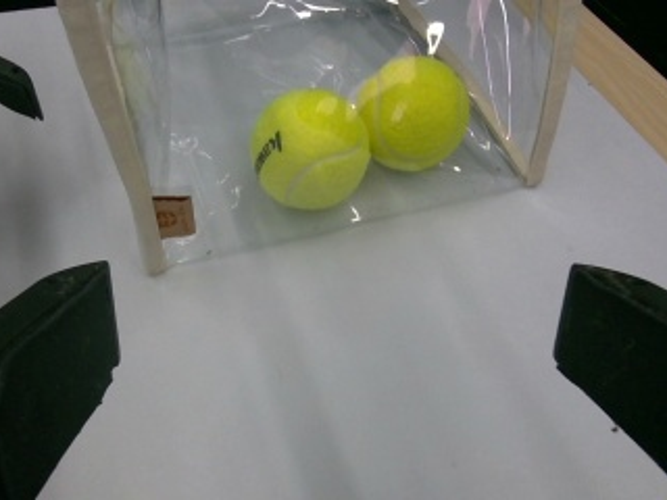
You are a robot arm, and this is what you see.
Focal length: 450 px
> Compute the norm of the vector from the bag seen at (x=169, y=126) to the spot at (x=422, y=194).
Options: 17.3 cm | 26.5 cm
17.3 cm
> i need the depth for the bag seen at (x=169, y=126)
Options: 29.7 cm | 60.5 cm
29.7 cm
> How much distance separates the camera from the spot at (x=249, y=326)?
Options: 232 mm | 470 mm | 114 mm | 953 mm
232 mm
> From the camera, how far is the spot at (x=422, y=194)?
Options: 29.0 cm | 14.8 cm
29.0 cm
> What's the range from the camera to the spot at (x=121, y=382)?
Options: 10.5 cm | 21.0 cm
21.0 cm
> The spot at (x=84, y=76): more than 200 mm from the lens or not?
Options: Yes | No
No
